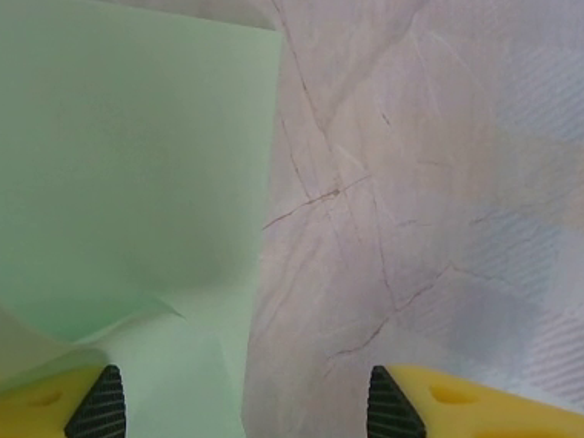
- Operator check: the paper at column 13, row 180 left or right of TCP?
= left
